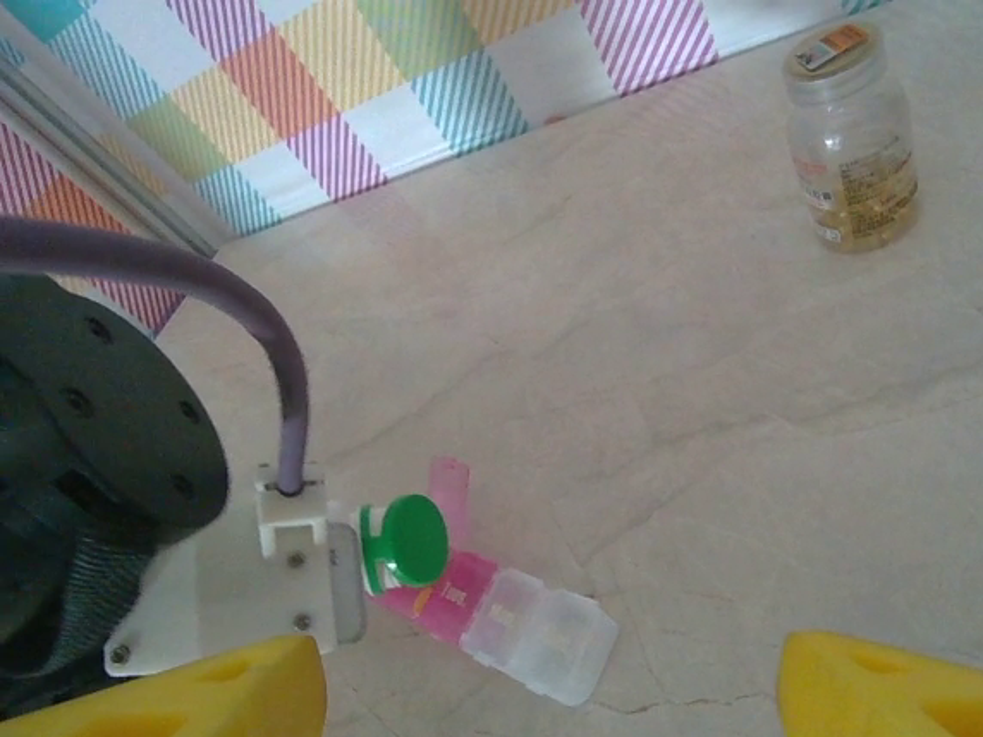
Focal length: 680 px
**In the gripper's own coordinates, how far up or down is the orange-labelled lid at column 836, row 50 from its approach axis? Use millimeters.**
Move the gripper 86 millimeters up.

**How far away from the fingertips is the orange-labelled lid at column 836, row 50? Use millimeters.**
I'd put it at 291 millimeters.

